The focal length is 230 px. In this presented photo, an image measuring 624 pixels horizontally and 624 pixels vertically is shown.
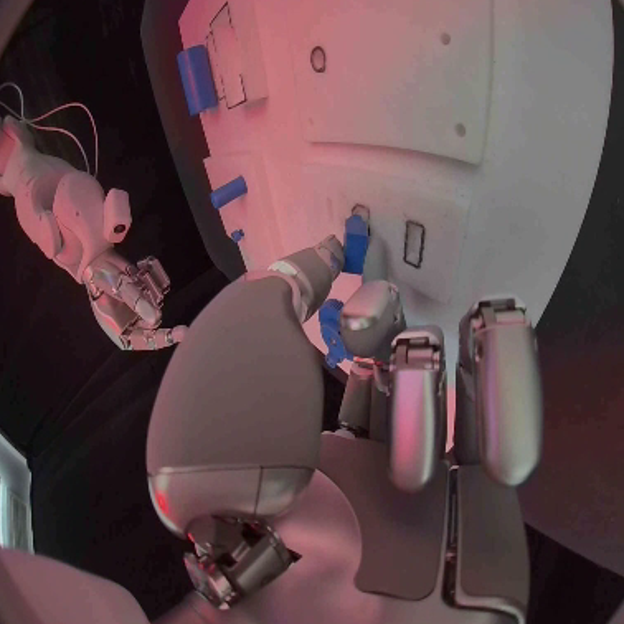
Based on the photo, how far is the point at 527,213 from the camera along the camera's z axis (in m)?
0.067

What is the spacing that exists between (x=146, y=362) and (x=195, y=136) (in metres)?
0.744

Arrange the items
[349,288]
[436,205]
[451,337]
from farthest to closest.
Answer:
[349,288] → [451,337] → [436,205]

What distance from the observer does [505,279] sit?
3.48 inches

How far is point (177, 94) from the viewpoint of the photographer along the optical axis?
246 millimetres

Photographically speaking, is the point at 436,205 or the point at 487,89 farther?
the point at 436,205

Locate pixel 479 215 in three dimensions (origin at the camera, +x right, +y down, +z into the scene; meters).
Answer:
(0.079, -0.037, 0.085)

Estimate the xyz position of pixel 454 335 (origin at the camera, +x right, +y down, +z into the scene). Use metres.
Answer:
(0.096, 0.013, 0.132)

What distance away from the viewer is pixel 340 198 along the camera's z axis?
142 millimetres

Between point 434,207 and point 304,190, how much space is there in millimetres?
101

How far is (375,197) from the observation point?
122mm

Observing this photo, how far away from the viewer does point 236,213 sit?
258mm

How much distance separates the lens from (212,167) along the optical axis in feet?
0.824

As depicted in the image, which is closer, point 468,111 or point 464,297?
point 468,111

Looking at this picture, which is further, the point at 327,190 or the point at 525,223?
the point at 327,190

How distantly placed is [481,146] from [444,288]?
6.7cm

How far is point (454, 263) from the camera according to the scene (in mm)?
105

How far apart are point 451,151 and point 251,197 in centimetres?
18.7

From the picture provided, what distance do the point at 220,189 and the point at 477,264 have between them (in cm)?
21.5

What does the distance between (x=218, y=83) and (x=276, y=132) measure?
86 millimetres

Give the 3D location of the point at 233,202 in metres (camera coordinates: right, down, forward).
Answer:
(-0.095, -0.104, 0.251)

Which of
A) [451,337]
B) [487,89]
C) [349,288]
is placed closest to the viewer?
[487,89]

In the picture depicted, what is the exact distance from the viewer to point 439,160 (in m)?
0.087
